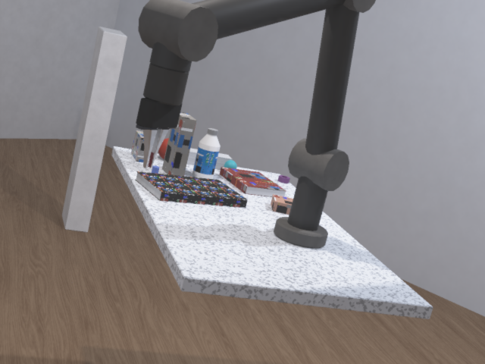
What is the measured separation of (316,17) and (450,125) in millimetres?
1130

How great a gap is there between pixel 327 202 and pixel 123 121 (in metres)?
1.910

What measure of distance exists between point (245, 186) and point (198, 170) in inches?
5.91

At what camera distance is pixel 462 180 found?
4616mm

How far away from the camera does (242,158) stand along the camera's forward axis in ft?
18.342

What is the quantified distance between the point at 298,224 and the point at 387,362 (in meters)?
1.854

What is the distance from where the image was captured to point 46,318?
3.262 metres

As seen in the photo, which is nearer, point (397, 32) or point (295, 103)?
point (397, 32)

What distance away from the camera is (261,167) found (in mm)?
5493

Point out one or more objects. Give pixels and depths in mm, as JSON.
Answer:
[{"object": "bottle", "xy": [207, 155], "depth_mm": 2369}, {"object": "book", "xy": [251, 182], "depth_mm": 2387}]

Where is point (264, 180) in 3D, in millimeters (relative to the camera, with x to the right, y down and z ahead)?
(63, -6, 2453)

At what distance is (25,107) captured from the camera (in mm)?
5947

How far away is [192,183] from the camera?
2.203m

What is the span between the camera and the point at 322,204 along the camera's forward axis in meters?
1.977

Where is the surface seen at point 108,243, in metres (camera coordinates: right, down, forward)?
(-0.683, 0.315, 4.267)

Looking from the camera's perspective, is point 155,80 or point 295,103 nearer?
point 155,80

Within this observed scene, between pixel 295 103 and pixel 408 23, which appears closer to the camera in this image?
pixel 408 23

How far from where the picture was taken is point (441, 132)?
468.6 cm
